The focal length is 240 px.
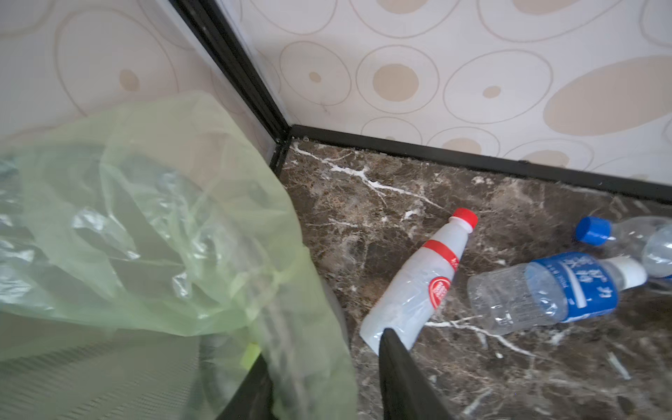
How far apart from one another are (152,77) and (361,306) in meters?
0.35

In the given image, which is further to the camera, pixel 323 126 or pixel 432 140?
pixel 323 126

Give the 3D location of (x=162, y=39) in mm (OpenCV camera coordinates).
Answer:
(-181, -169, 249)

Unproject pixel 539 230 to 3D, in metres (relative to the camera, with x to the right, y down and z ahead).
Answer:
(0.274, 0.025, 0.312)

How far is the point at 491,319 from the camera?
253 mm

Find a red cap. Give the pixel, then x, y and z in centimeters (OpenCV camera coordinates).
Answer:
[466,218], at (17.4, 1.0, 30.6)

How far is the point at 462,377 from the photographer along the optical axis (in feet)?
0.93

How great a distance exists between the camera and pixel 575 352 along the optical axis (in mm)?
272

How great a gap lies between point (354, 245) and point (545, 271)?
0.727 feet

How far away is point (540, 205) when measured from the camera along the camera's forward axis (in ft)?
1.05

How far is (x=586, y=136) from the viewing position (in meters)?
0.29

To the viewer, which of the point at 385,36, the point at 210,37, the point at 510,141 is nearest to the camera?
the point at 385,36

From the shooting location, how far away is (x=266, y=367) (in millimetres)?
70

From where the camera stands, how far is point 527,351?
0.919ft

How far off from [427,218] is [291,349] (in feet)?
1.01

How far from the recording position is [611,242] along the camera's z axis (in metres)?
0.29

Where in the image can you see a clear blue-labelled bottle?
(545,291)

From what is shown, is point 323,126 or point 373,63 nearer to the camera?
point 373,63

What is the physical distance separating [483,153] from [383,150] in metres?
0.15
